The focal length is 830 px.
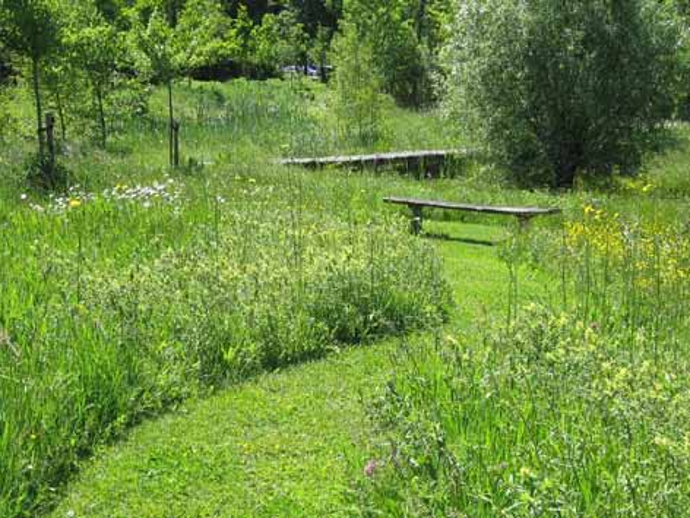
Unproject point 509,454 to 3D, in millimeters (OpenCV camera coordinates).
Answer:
(776, 923, 3928)

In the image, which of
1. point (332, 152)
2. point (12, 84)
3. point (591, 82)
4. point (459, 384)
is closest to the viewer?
point (459, 384)

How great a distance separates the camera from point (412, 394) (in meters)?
4.78

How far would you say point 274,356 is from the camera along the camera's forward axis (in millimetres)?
6129

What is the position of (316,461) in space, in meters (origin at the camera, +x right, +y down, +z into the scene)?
(-0.16, 1.13, 4.61)

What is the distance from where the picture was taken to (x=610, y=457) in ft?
12.5

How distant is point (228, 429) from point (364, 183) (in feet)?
29.7

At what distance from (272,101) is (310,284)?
25.8 m

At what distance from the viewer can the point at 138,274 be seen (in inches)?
256

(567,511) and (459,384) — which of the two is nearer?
(567,511)

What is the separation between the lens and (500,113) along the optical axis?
1710 cm

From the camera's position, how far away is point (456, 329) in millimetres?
6854

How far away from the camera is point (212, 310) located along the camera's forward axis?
20.0ft

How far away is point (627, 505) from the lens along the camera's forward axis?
319 centimetres

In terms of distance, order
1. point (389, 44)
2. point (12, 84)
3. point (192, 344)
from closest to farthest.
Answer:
1. point (192, 344)
2. point (12, 84)
3. point (389, 44)

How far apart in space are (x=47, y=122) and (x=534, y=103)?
9505 mm

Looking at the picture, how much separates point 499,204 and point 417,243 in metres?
5.16

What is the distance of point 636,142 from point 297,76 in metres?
31.9

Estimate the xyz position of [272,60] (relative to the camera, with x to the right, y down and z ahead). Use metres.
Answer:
(-4.06, -11.09, 46.16)

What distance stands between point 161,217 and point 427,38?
3902 cm

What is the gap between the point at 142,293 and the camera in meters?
6.09

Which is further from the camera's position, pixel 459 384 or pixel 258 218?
pixel 258 218

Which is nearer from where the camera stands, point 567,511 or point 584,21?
point 567,511
